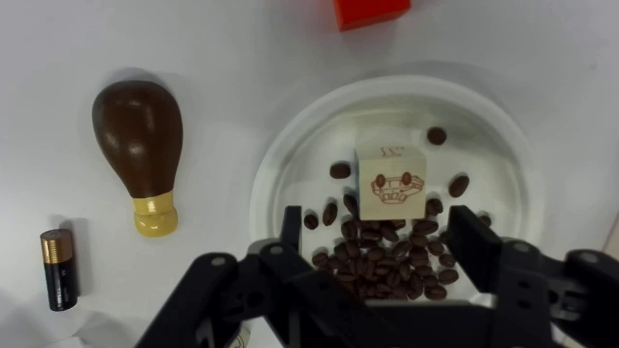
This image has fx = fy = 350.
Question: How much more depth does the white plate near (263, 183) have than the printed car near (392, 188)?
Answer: It's 28mm farther away.

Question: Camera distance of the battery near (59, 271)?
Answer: 206mm or so.

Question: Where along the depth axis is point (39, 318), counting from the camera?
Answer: It's about 232mm away.

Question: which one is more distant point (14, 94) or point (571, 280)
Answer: Point (14, 94), by depth.

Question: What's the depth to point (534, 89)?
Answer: It's 172mm away.

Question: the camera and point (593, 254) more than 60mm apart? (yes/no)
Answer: Yes

